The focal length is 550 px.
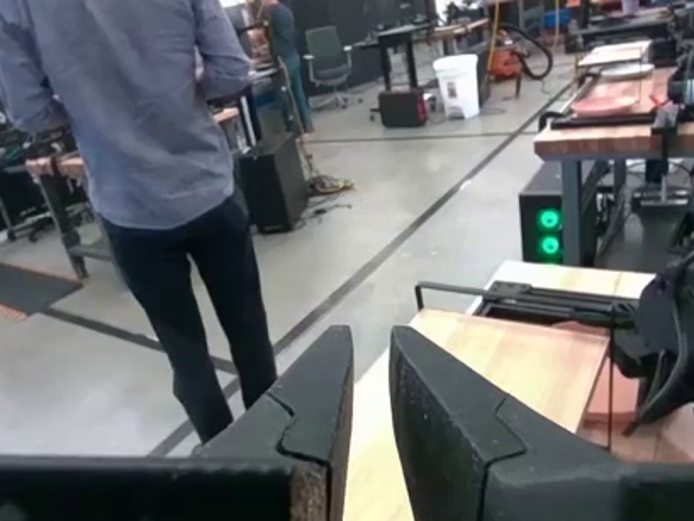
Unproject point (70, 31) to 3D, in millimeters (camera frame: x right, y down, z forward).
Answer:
(-589, -488, 1136)

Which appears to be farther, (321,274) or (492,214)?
(492,214)

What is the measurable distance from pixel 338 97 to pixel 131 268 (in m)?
5.875

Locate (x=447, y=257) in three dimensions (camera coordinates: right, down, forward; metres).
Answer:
(0.562, -0.020, 3.127)

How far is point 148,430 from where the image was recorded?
7.126 ft

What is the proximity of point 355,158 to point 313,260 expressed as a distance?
216.9cm

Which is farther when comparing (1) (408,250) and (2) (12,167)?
(2) (12,167)

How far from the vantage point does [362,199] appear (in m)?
4.269

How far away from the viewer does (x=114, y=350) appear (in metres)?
2.812

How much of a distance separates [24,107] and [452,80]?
17.056 feet

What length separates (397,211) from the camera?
3899mm

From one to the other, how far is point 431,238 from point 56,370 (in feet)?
7.226

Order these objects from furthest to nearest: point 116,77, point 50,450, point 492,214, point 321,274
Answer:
point 492,214 > point 321,274 > point 50,450 > point 116,77

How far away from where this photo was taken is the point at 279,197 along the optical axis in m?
3.854

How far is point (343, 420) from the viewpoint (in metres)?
0.073

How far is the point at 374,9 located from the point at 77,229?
376.1 centimetres

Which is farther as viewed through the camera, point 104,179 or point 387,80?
point 387,80

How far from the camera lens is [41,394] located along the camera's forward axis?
100.15 inches

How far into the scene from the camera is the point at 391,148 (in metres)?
5.401

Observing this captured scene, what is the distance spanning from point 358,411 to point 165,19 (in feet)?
3.497

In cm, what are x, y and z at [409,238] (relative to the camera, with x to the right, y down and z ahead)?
(38.6, -13.7, 343.2)

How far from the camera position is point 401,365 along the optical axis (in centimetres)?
9.1

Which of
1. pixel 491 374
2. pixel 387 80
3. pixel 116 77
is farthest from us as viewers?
pixel 387 80
